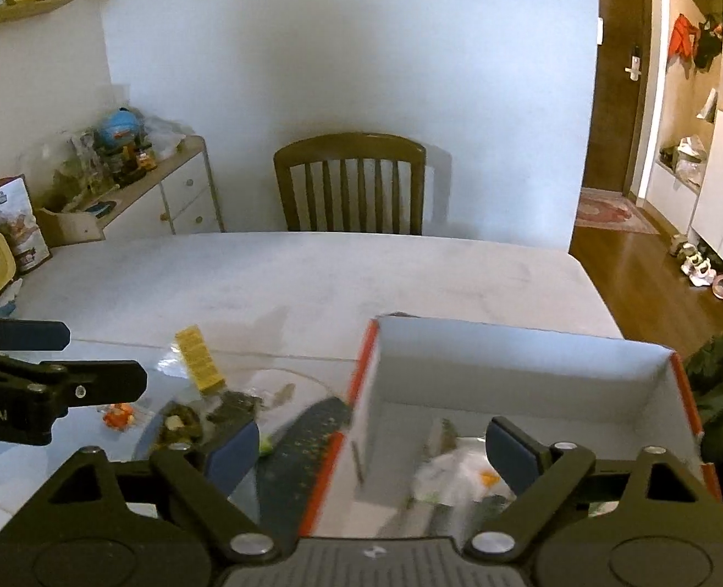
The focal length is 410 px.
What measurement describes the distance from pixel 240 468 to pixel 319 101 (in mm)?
1228

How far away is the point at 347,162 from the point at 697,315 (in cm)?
177.4

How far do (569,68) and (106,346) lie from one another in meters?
1.309

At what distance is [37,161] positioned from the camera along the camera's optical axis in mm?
802

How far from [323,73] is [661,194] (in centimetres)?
238.0

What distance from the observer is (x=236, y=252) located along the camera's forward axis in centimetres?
65.7

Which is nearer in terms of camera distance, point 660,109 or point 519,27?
point 519,27

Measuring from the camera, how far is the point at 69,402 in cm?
13.2

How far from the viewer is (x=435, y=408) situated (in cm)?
37.8

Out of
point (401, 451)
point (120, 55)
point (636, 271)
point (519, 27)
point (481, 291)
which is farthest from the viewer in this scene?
point (636, 271)

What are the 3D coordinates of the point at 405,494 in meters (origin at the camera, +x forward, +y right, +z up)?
(0.308, 0.036, -0.165)

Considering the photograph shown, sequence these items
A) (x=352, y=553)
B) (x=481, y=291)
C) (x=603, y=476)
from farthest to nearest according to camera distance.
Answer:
(x=481, y=291), (x=603, y=476), (x=352, y=553)

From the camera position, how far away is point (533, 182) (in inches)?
47.80

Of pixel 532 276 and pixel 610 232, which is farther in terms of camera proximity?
pixel 610 232

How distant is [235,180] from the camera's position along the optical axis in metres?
1.328

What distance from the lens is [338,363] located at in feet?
1.446

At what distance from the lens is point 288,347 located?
46.8 centimetres

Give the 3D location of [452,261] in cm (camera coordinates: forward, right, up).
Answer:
(58.9, 13.2, 4.7)

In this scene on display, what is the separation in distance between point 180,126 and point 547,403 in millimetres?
1360

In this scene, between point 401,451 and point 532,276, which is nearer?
point 401,451

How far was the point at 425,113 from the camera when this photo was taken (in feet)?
3.728

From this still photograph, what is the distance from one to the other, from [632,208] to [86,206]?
3.040 m

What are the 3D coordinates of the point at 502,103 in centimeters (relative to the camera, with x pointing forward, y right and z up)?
(108.2, 41.1, 57.3)
